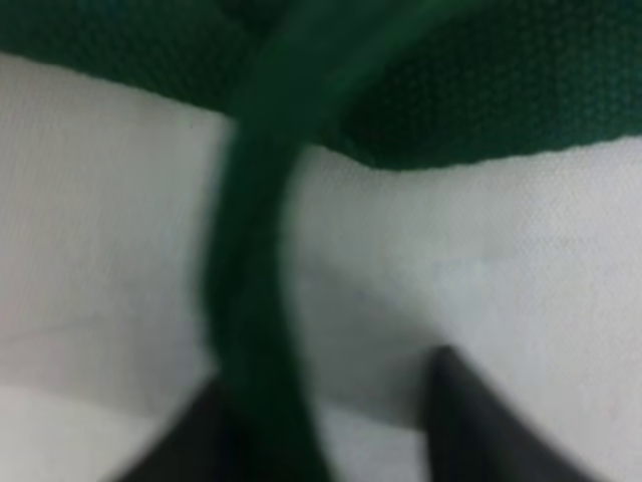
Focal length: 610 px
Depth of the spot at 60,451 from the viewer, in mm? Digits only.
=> 135
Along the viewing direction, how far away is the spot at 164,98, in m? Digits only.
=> 0.106
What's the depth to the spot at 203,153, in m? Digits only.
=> 0.109
